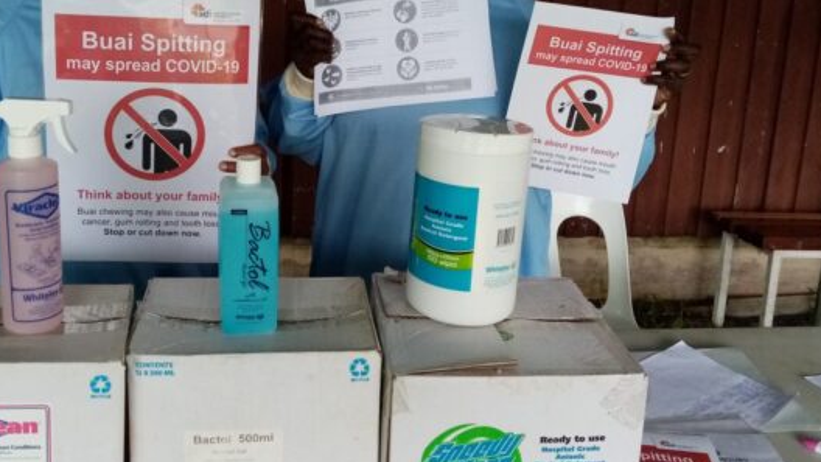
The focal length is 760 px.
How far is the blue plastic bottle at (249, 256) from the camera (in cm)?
88.4
